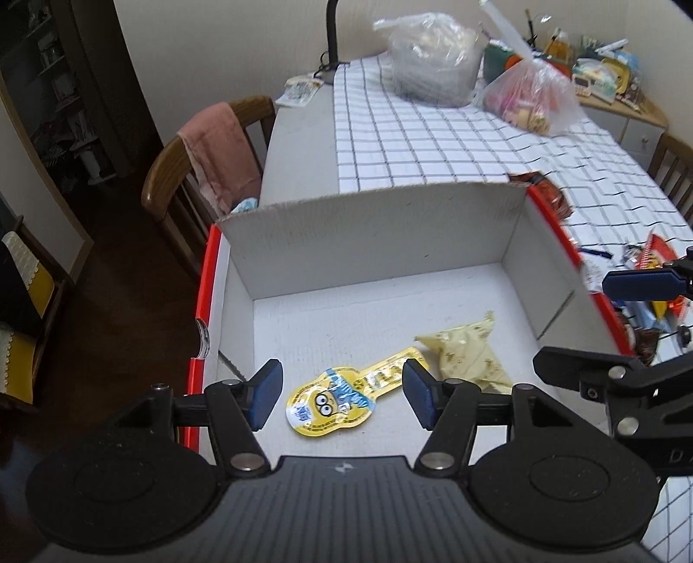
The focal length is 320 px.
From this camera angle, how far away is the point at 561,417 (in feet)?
0.224

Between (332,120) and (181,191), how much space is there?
33.9 cm

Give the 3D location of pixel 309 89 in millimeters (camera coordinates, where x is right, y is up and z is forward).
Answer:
(-81, 485, 683)

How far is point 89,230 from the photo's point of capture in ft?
5.620

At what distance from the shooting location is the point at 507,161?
1.487 feet

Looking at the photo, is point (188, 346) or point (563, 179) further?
point (188, 346)

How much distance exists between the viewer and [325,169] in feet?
1.509

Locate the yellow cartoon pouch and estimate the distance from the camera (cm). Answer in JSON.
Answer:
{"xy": [342, 400], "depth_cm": 24.8}

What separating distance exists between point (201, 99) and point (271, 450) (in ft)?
3.420

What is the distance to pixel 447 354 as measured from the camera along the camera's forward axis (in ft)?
0.775

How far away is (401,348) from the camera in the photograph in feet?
0.932

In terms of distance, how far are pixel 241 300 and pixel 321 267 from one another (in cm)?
8.0

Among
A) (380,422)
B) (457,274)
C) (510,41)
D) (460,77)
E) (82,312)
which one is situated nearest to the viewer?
(380,422)

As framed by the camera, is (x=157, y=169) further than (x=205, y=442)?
Yes

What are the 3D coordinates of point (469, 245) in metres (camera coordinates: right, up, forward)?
(0.125, 0.043, 0.302)

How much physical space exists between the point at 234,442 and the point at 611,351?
234 millimetres

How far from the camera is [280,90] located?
87.1 cm

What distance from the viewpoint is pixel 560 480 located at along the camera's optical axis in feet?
0.147
